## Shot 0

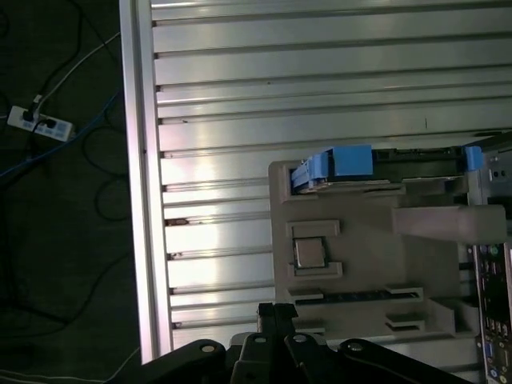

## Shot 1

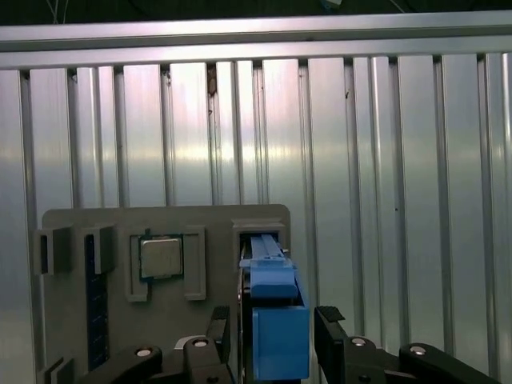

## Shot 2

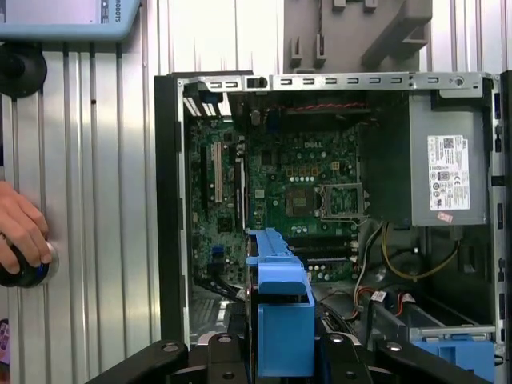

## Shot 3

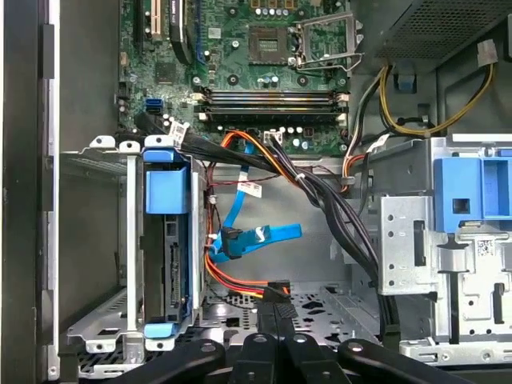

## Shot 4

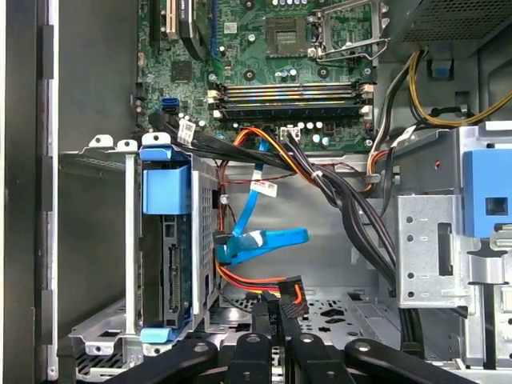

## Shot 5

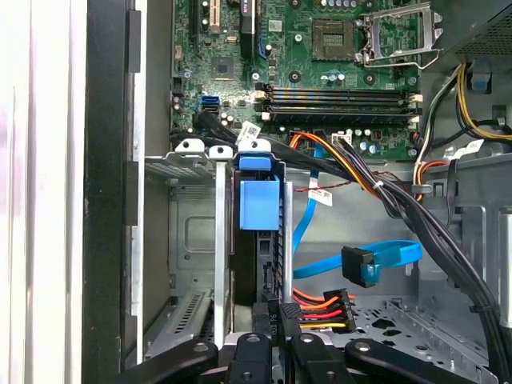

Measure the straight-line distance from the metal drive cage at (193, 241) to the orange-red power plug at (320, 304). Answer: 17.3 centimetres
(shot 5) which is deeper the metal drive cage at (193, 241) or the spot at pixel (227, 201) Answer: The metal drive cage at (193, 241)
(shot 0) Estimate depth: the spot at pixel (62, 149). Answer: 118.5 centimetres
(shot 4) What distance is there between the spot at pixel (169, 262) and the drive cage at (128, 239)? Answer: 2.8 centimetres
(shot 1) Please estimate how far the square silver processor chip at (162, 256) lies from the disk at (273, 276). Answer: 15.9 centimetres
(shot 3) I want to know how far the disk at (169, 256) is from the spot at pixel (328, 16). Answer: 29.1 centimetres
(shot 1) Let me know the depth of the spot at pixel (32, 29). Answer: 26.9 centimetres
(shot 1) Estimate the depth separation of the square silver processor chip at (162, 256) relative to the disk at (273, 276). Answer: 13.6 centimetres
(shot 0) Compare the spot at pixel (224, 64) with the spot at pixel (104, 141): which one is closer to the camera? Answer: The spot at pixel (224, 64)
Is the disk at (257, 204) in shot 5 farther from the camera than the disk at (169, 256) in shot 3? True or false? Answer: False
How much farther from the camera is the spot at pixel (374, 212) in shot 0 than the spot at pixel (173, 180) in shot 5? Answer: 5.0 centimetres
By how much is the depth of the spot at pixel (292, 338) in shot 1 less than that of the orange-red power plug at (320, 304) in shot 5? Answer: 6.5 centimetres
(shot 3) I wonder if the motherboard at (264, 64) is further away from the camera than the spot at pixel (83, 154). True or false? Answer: True
